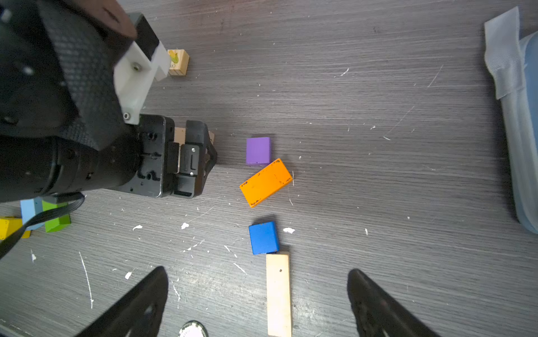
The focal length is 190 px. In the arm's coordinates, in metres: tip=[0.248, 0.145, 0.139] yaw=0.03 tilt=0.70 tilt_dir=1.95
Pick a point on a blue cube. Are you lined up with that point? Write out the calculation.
Blue cube: pixel (264, 239)
Spot straight below the gripper: (288, 238)
Offset right in the picture: about -0.024 m
Offset up in the picture: about 0.001 m
Picture right, in the arm's axes = (cos(yaw), sin(yaw)) = (cos(0.03), sin(0.03)) = (1.000, 0.030)
Picture up, in the arm's axes = (-sin(yaw), cos(yaw)) = (-0.030, 1.000)
Move = offset right * picture right + offset up * picture up = -0.024 * (1.000, 0.030) + 0.001 * (-0.030, 1.000) = (-0.024, 0.000) m
Goal = tip + move = (0.248, 0.145) + (-0.024, 0.000) = (0.224, 0.145) m
Length of the move = sqrt((-0.024)^2 + 0.000^2) = 0.024 m
Lined up (within 0.02 m)? 0.024 >= 0.02, so no
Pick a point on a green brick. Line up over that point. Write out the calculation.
Green brick: pixel (51, 227)
Spot straight below the gripper: (288, 238)
Offset right in the picture: about -0.356 m
Offset up in the picture: about 0.008 m
Picture right, in the arm's axes = (cos(yaw), sin(yaw)) = (cos(0.03), sin(0.03)) = (1.000, 0.030)
Picture up, in the arm's axes = (-sin(yaw), cos(yaw)) = (-0.030, 1.000)
Move = offset right * picture right + offset up * picture up = -0.356 * (1.000, 0.030) + 0.008 * (-0.030, 1.000) = (-0.356, -0.003) m
Goal = tip + move = (0.248, 0.145) + (-0.356, -0.003) = (-0.108, 0.142) m
Length of the move = sqrt((-0.356)^2 + (-0.003)^2) = 0.356 m
Already lined up (within 0.02 m)? 0.356 >= 0.02, so no
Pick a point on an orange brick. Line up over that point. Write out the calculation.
Orange brick: pixel (273, 177)
Spot straight below the gripper: (288, 238)
Offset right in the picture: about -0.012 m
Offset up in the picture: about 0.065 m
Picture right, in the arm's axes = (cos(yaw), sin(yaw)) = (cos(0.03), sin(0.03)) = (1.000, 0.030)
Picture up, in the arm's axes = (-sin(yaw), cos(yaw)) = (-0.030, 1.000)
Move = offset right * picture right + offset up * picture up = -0.012 * (1.000, 0.030) + 0.065 * (-0.030, 1.000) = (-0.014, 0.065) m
Goal = tip + move = (0.248, 0.145) + (-0.014, 0.065) = (0.234, 0.210) m
Length of the move = sqrt((-0.014)^2 + 0.065^2) = 0.066 m
Already lined up (within 0.02 m)? 0.066 >= 0.02, so no
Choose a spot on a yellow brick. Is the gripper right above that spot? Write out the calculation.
Yellow brick: pixel (180, 57)
Spot straight below the gripper: (288, 238)
Offset right in the picture: about -0.144 m
Offset up in the picture: about 0.234 m
Picture right, in the arm's axes = (cos(yaw), sin(yaw)) = (cos(0.03), sin(0.03)) = (1.000, 0.030)
Picture up, in the arm's axes = (-sin(yaw), cos(yaw)) = (-0.030, 1.000)
Move = offset right * picture right + offset up * picture up = -0.144 * (1.000, 0.030) + 0.234 * (-0.030, 1.000) = (-0.151, 0.230) m
Goal = tip + move = (0.248, 0.145) + (-0.151, 0.230) = (0.097, 0.375) m
Length of the move = sqrt((-0.151)^2 + 0.230^2) = 0.275 m
Lined up (within 0.02 m)? 0.275 >= 0.02, so no
